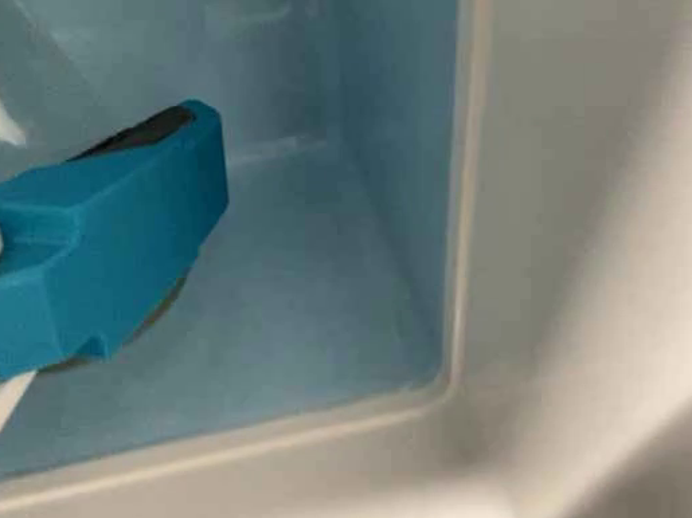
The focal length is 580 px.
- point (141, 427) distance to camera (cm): 16
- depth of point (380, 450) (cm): 15
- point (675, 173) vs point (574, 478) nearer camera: point (675, 173)
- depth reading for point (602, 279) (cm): 8
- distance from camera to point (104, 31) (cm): 21
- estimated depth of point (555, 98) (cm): 9
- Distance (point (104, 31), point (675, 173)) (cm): 20
